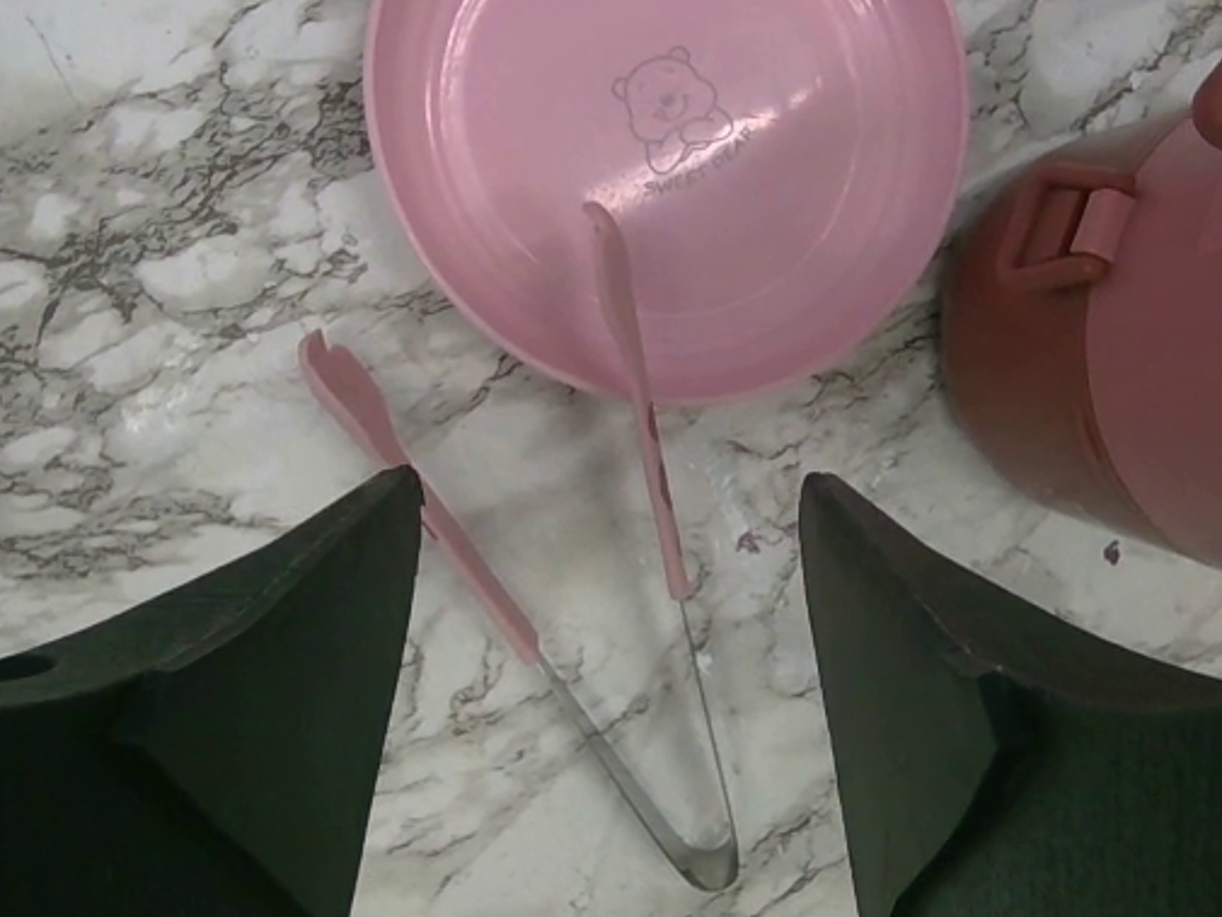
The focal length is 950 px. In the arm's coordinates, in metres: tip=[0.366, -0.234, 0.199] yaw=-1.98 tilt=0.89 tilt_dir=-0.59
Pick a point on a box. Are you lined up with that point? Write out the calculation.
Box: pixel (1177, 388)
Going straight down, the gripper lands at: (512, 428)
Gap right in the picture ≈ 0.146 m
Gap up in the picture ≈ 0.016 m
Picture right, in the arm's axes = (cos(yaw), sin(yaw)) = (cos(-1.98), sin(-1.98)) = (-0.398, -0.917)
Picture up, in the arm's axes = (-sin(yaw), cos(yaw)) = (0.917, -0.398)
Move = gap right × picture right + gap up × picture up = 0.146 × (-0.398, -0.917) + 0.016 × (0.917, -0.398) = (-0.043, -0.140) m
Goal = tip + move = (0.366, -0.234) + (-0.043, -0.140) = (0.323, -0.374) m
Distance to move = √((-0.043)² + (-0.140)²) = 0.146 m
Lined up (within 0.02 m)? 0.146 ≥ 0.02, so no
